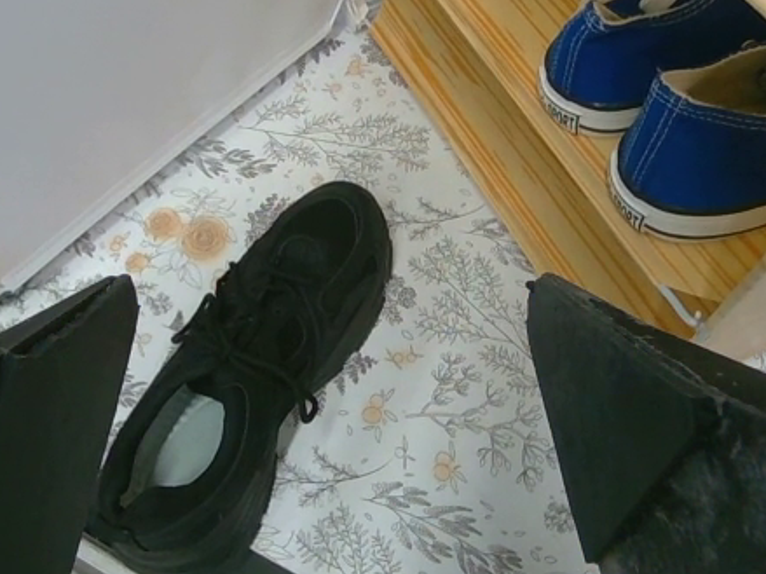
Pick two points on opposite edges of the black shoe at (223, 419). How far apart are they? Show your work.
Real span ≈ 27.3 cm
Edge pixels: (138, 570), (355, 186)
Span in the image = √((355 - 138)² + (570 - 186)²) = 441 px
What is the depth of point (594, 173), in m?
0.352
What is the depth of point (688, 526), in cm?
8.1
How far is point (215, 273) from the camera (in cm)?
53.0
